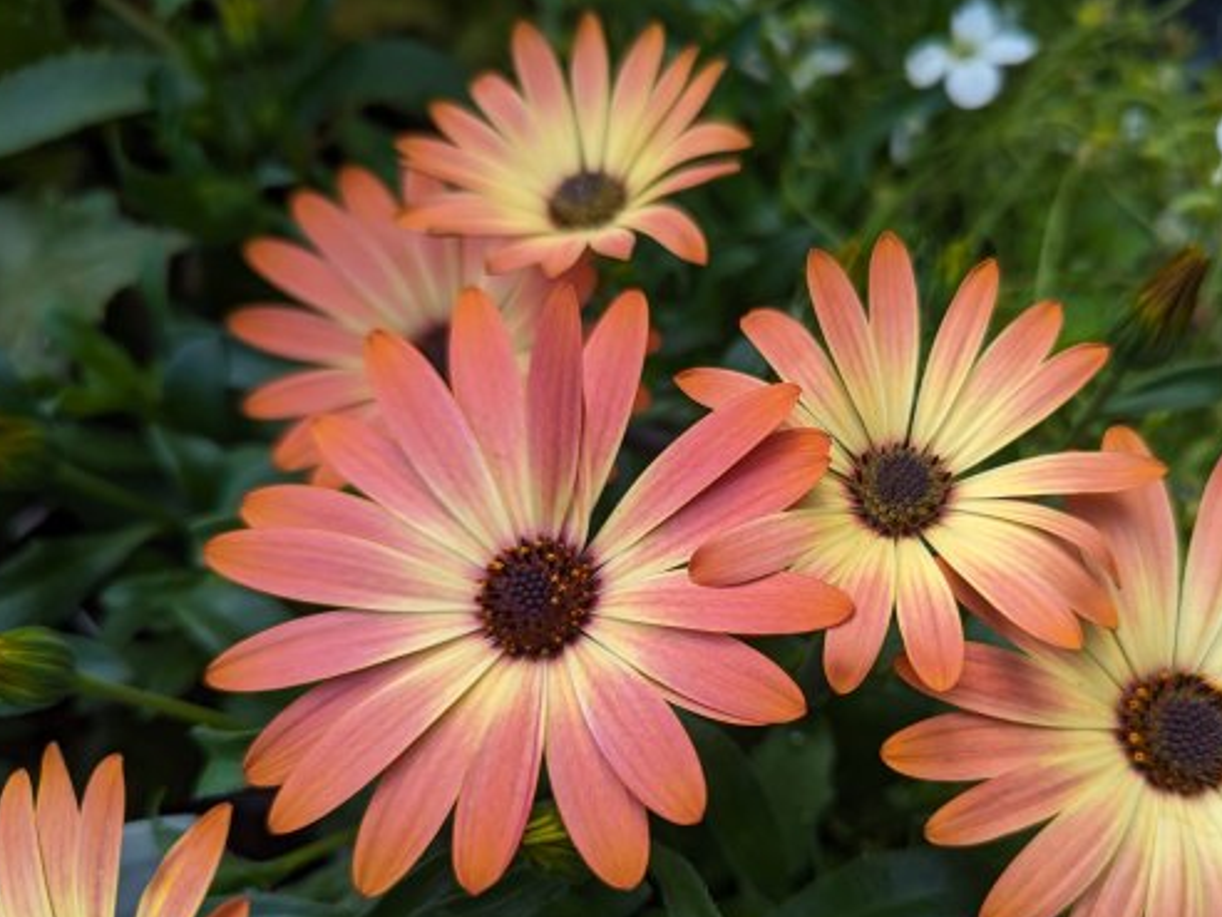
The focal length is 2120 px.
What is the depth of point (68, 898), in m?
0.213
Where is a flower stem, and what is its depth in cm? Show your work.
Position in the image: (155, 702)
Edge pixels: (75, 682), (247, 726)
Size in the image = √((247 − 75)² + (726 − 682)²) = 178 px
Actual size ≈ 2.0 cm
Depth = focal length × actual size / size in the image = 2120 × 2.0 / 178 = 23.8 cm
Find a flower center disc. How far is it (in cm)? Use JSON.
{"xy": [1178, 731], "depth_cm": 22.0}
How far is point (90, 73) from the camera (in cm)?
32.5
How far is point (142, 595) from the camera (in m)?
0.281
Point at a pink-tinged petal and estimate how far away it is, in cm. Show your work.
Position in the image: (336, 570)
Edge pixels: (204, 547), (475, 595)
Size in the image = √((475 − 204)² + (595 − 547)²) = 275 px
Actual size ≈ 2.8 cm
Depth = focal length × actual size / size in the image = 2120 × 2.8 / 275 = 21.6 cm
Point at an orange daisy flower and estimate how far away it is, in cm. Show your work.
Position in the image: (512, 602)
Edge pixels: (274, 811), (796, 388)
Size in the image = √((796 − 274)² + (811 − 388)²) = 672 px
Actual size ≈ 6.8 cm
Depth = focal length × actual size / size in the image = 2120 × 6.8 / 672 = 21.5 cm
